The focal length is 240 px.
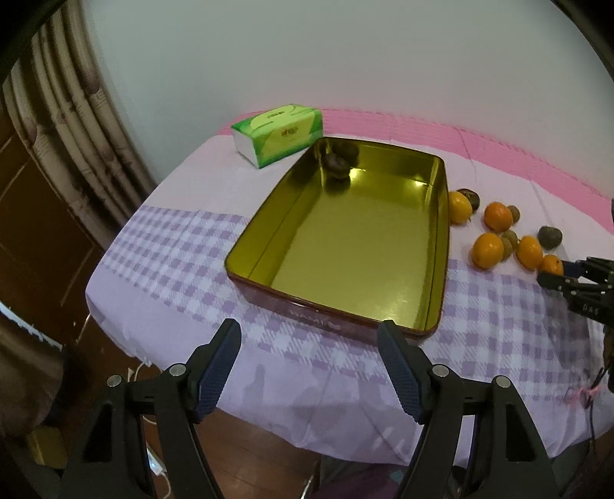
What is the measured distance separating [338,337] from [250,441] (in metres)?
0.647

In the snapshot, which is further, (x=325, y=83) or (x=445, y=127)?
(x=325, y=83)

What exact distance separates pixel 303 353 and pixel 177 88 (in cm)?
82.1

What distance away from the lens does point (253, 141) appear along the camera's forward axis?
1.037 ft

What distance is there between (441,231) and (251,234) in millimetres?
186

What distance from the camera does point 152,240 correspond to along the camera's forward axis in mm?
298

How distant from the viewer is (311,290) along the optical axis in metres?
0.221

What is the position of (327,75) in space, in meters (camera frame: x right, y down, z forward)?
(0.045, -0.421, 0.417)

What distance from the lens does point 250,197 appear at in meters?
0.312

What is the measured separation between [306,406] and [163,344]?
6.23 inches

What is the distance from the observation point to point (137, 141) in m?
0.761

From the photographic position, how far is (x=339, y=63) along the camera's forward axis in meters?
0.385

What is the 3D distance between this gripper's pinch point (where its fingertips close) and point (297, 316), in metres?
0.062

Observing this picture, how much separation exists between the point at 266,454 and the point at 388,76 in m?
1.040

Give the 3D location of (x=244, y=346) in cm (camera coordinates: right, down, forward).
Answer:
(-5.7, 7.7, 19.7)

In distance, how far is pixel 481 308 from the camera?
0.181 metres

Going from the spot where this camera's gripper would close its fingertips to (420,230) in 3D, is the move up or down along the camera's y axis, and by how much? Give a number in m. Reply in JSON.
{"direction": "up", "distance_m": 0.068}

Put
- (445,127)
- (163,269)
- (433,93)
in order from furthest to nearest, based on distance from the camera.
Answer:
(445,127) → (433,93) → (163,269)

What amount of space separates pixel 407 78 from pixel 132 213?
120.2 centimetres

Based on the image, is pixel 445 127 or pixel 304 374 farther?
pixel 445 127

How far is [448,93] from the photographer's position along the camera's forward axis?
34.8 cm

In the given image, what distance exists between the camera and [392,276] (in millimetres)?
218

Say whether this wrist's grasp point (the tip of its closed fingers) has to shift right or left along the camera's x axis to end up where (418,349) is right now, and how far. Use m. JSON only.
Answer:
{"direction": "right", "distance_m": 0.045}

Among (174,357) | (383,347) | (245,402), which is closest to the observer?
(383,347)

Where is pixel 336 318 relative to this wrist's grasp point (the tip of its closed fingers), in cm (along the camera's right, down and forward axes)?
(2.0, 0.6, 2.9)

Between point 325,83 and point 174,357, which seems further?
point 325,83

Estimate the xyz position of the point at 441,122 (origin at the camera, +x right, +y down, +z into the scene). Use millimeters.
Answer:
(307, -314, 409)
